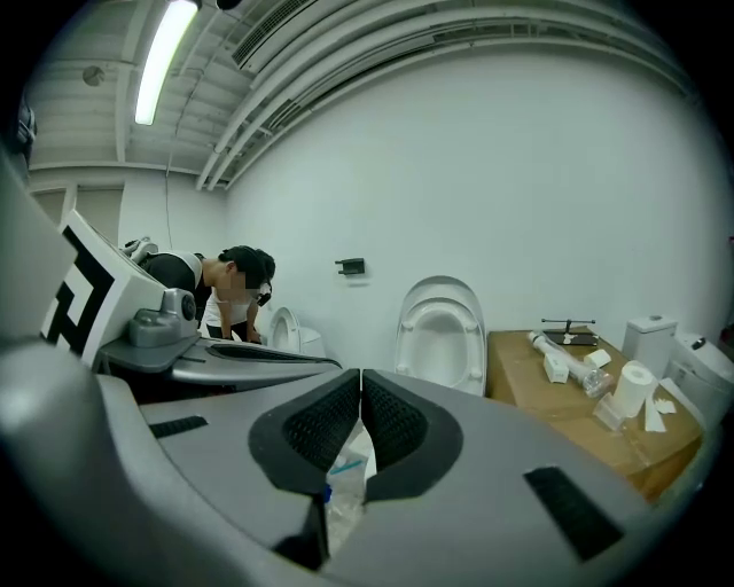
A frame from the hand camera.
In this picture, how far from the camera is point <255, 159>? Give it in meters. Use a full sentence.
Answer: The range from the camera to point <255, 159> is 1.694 m.
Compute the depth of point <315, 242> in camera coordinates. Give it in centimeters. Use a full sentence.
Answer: The depth of point <315, 242> is 136.0 cm.
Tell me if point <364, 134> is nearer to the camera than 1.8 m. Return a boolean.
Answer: true
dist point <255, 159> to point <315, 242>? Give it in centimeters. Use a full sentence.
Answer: The straight-line distance between point <255, 159> and point <315, 242> is 164.8 cm.
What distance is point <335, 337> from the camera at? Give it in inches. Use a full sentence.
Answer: Measured from the camera, point <335, 337> is 53.9 in away.
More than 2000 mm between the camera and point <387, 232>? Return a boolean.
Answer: false
